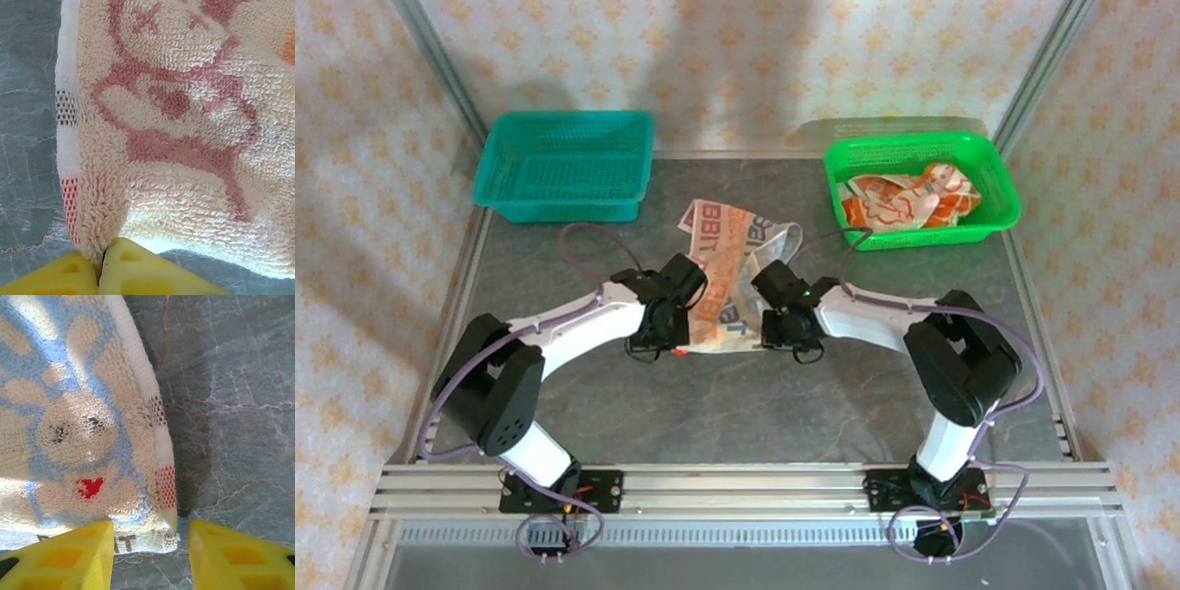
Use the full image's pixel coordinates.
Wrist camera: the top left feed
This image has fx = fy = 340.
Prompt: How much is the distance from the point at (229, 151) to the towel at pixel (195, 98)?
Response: 2.1 centimetres.

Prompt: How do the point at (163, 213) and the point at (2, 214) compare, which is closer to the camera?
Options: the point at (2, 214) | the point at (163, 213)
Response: the point at (163, 213)

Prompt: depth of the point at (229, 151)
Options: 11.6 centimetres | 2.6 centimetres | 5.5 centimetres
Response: 11.6 centimetres

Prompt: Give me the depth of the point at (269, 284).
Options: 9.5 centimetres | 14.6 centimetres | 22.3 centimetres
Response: 14.6 centimetres

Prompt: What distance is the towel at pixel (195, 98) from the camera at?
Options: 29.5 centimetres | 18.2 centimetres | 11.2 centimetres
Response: 11.2 centimetres

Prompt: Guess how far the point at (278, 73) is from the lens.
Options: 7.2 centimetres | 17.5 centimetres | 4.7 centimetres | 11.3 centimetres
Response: 11.3 centimetres

